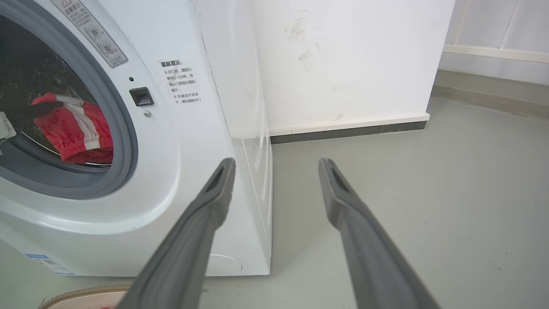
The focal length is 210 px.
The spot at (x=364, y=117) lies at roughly 35.3 inches from the camera.
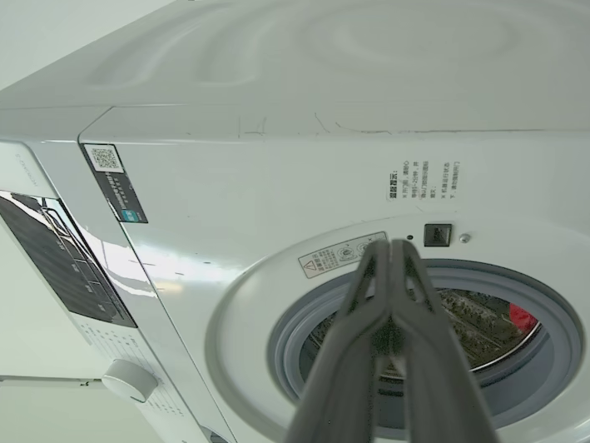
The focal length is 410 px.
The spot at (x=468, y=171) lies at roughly 10.1 inches from the camera.
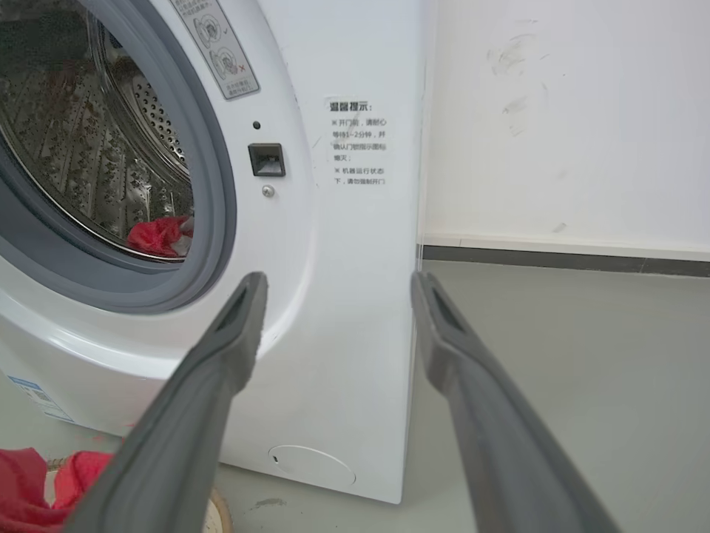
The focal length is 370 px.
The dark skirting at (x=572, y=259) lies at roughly 33.9 inches from the camera.
